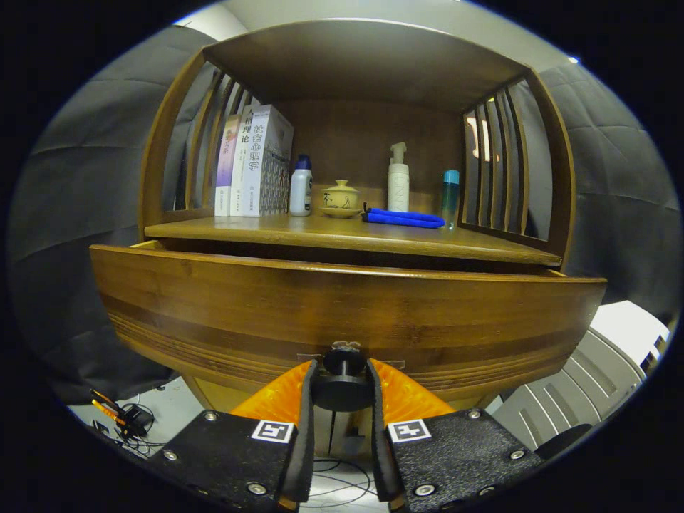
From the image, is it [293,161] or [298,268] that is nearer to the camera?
[298,268]

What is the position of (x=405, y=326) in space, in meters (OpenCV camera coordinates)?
(0.042, 0.052, 0.142)

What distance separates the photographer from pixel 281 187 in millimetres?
474

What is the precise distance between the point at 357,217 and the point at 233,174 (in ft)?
0.84

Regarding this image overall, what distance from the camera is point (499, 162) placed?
333mm

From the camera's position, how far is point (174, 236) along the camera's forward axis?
0.23m

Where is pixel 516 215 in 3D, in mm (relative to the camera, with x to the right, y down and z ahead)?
(286, -81, 301)

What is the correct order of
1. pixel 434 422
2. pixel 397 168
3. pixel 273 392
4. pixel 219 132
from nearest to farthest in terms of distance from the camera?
pixel 434 422 < pixel 273 392 < pixel 219 132 < pixel 397 168

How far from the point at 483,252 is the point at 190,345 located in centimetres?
29.9

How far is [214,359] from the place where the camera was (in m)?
0.15

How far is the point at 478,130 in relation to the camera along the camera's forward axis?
0.38m

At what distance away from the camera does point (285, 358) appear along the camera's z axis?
15.1 cm

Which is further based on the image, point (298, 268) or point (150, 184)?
point (150, 184)

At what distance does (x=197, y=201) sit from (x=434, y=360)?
16.43 inches

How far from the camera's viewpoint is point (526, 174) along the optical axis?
254 mm

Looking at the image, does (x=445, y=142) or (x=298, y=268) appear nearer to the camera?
(x=298, y=268)

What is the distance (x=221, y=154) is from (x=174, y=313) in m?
0.35

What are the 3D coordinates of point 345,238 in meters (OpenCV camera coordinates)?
(0.003, -0.020, 0.221)

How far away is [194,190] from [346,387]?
388 mm

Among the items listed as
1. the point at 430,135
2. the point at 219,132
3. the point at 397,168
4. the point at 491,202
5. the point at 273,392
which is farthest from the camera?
the point at 430,135

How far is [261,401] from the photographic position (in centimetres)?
8.5

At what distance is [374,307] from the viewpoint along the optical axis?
14.0cm

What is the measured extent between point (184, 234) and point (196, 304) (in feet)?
0.44
